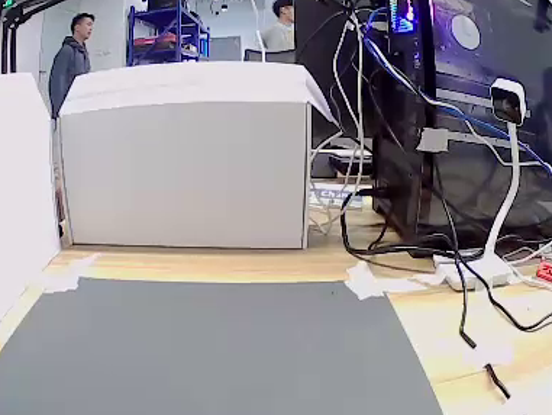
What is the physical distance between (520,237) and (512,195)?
0.410ft

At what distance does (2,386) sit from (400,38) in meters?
0.621

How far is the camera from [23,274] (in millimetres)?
405

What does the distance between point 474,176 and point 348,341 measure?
0.982ft

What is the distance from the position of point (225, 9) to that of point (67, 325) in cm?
534.5

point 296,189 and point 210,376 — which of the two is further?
point 296,189

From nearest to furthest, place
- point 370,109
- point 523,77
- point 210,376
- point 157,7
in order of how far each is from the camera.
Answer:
1. point 210,376
2. point 523,77
3. point 370,109
4. point 157,7

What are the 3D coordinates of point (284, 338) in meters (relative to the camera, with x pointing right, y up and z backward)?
(0.009, -0.116, -0.353)

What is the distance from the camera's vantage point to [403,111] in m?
0.514

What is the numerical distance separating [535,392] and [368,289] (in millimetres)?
259

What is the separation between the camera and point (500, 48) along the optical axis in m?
0.420

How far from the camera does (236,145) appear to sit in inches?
19.49

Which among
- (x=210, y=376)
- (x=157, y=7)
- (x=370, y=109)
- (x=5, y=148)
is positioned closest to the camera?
(x=210, y=376)

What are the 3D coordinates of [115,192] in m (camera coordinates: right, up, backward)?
(-0.213, 0.022, -0.517)

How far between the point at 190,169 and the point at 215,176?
3.2 centimetres

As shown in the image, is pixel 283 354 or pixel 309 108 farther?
pixel 309 108

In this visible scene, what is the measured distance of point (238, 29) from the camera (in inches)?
197.21

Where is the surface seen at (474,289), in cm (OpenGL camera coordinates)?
(24.0, -9.5, -42.3)

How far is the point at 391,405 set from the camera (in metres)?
0.261

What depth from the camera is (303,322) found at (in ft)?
1.242

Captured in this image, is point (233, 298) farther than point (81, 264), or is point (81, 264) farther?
point (81, 264)

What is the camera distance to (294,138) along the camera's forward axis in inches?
19.31

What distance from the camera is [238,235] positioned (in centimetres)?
53.7
